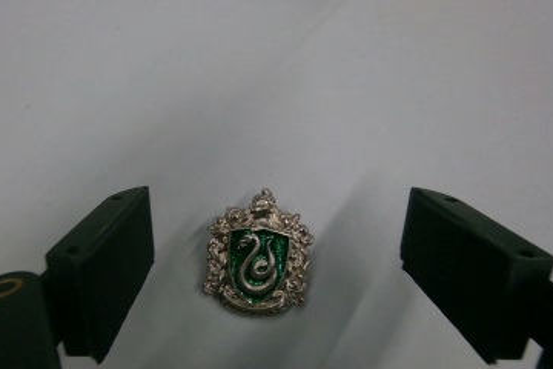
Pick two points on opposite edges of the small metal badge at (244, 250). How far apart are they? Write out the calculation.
Physical size ~ 3.4 cm
Edges: (207, 247), (306, 257)
Size in pixels = sqrt((306 - 207)**2 + (257 - 247)**2) = 100 px
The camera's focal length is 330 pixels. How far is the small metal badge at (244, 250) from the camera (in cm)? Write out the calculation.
Distance = focal length * physical size / size in pixels = 330 * 3.4 / 100 = 11.2 cm
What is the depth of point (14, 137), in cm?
13.1
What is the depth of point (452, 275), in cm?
7.6
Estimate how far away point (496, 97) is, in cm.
15.5
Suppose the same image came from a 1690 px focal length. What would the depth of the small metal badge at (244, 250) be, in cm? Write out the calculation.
Distance = focal length * physical size / size in pixels = 1690 * 3.4 / 100 = 57.5 cm
